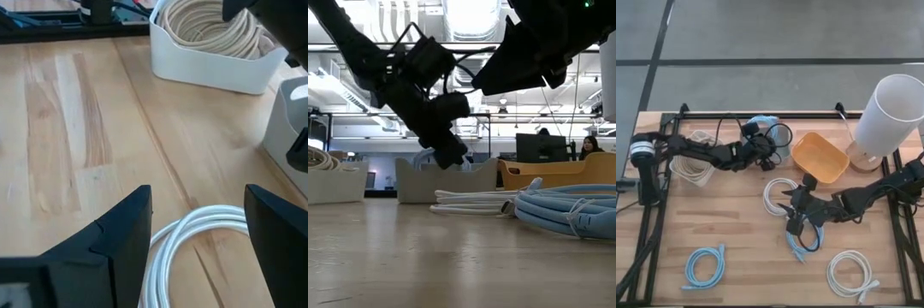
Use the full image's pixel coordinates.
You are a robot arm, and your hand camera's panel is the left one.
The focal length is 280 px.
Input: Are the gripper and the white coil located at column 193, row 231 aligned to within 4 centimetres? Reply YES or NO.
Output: NO
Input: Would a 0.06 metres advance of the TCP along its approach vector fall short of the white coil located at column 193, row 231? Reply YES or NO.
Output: YES
